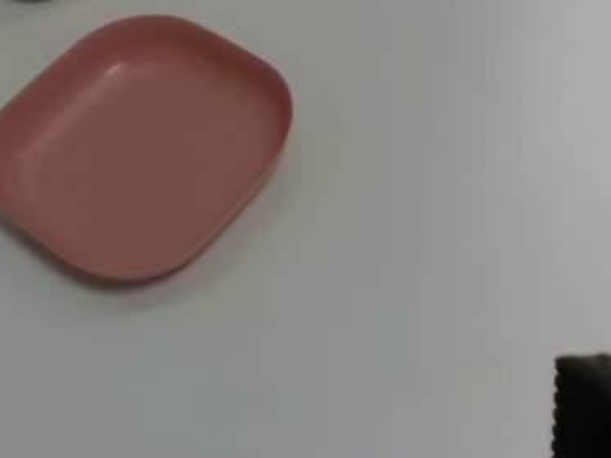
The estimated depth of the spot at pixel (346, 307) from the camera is 41 centimetres.
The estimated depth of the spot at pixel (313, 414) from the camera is 38 centimetres.
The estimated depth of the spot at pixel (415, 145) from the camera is 46 centimetres.
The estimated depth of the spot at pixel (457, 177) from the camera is 45 centimetres.
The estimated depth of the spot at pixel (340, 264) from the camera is 42 centimetres.
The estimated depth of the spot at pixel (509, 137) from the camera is 46 centimetres.
